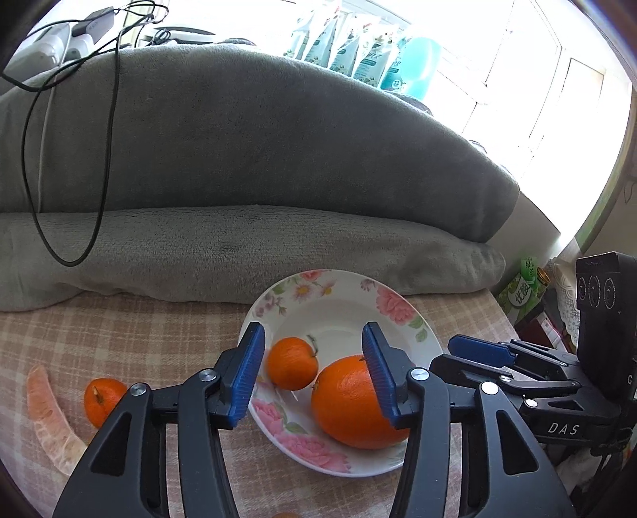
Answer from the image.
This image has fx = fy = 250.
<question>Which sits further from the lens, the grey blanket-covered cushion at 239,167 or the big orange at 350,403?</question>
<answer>The grey blanket-covered cushion.</answer>
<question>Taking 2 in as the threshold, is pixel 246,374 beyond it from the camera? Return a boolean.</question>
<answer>True</answer>
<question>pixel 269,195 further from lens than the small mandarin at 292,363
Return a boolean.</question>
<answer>True</answer>
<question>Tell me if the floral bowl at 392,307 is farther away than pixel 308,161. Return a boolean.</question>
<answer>True</answer>
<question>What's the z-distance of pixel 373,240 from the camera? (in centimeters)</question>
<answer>Approximately 23.6 cm.</answer>
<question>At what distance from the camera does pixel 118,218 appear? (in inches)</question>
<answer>Approximately 5.7 in.</answer>
